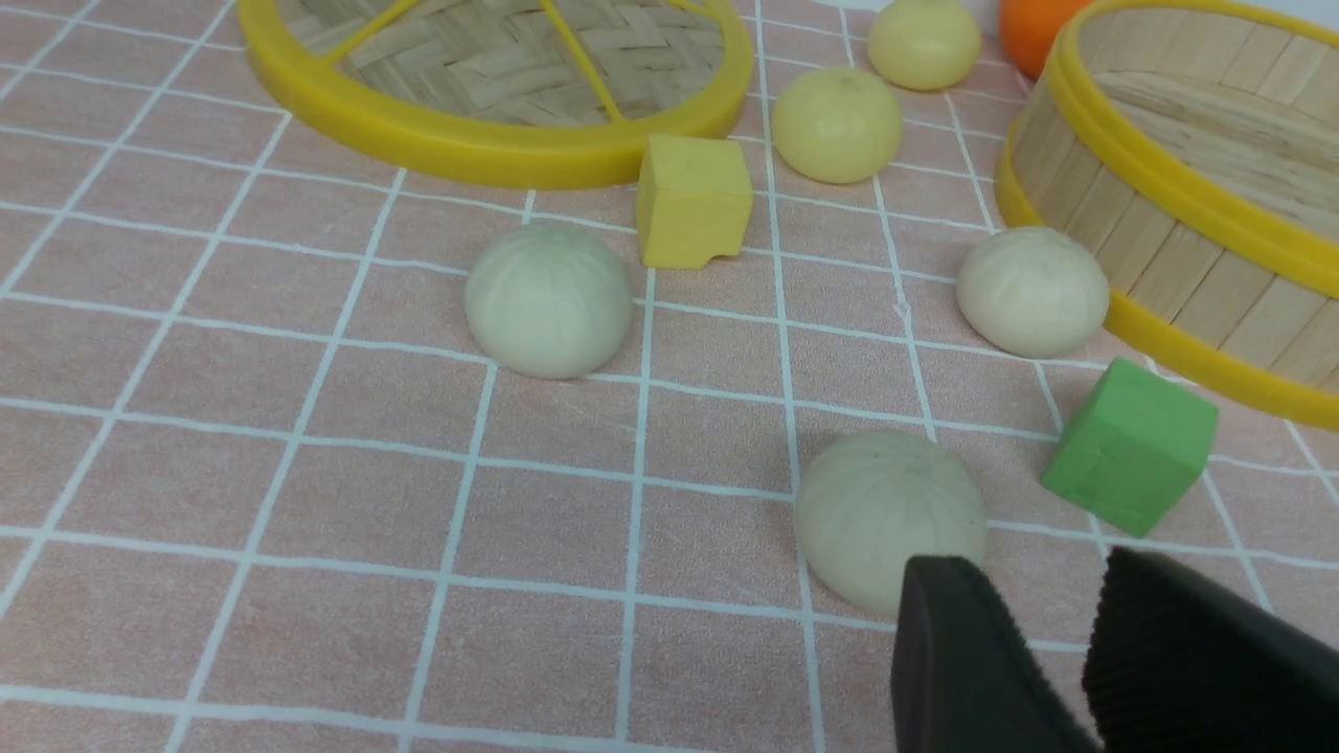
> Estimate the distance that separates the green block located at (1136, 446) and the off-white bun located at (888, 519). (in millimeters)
91 mm
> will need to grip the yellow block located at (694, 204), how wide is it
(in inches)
1.7 in
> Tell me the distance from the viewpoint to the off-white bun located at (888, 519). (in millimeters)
252 mm
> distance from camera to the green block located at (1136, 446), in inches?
11.3 in
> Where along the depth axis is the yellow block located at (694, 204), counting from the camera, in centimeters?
33.2 cm
